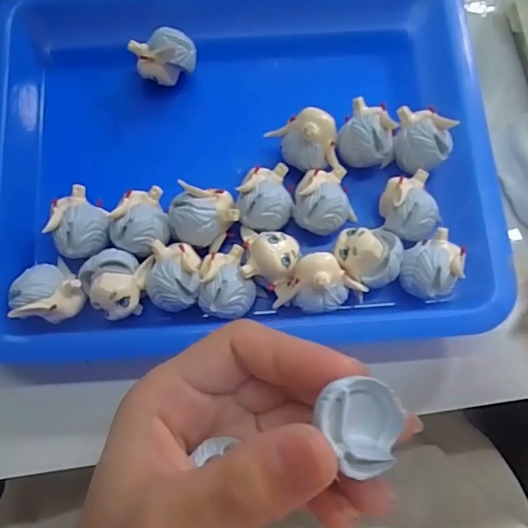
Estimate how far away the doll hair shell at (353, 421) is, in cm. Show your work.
Edges: (359, 375), (359, 480)
Real span ≈ 2.7 cm
Span in pixels = 480 - 375 = 105 px
Focal length ≈ 490 px
Depth = focal length × real span / span in pixels = 490 × 2.7 / 105 = 12.6 cm
